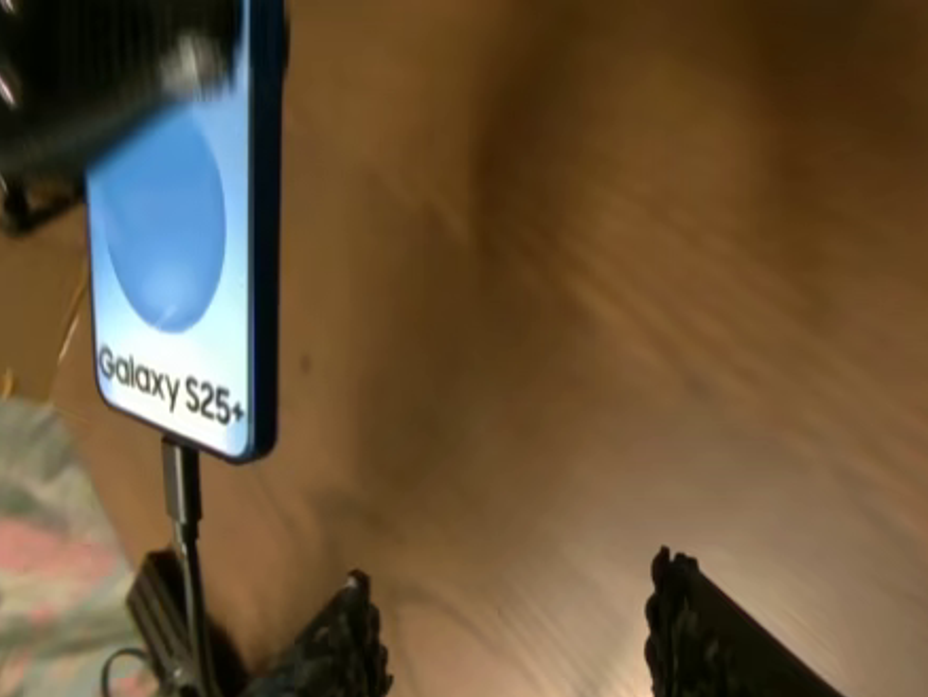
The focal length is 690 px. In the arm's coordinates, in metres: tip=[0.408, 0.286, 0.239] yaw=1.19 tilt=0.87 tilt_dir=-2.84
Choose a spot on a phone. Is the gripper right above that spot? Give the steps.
Phone: pixel (185, 187)
Going straight down, the gripper lands at: (840, 561)
Error right in the picture: about -0.080 m
Error up in the picture: about 0.087 m
Picture right, in the arm's axes = (cos(yaw), sin(yaw)) = (cos(1.19), sin(1.19)) = (0.372, 0.928)
Picture up, in the arm's axes = (-sin(yaw), cos(yaw)) = (-0.928, 0.372)
Move = error right * picture right + error up * picture up = -0.080 * (0.372, 0.928) + 0.087 * (-0.928, 0.372) = (-0.110, -0.042) m
New position = tip + move = (0.408, 0.286) + (-0.110, -0.042) = (0.298, 0.244) m
Length of the move = sqrt((-0.110)^2 + (-0.042)^2) = 0.118 m
Lined up (within 0.02 m)? 0.118 >= 0.02, so no
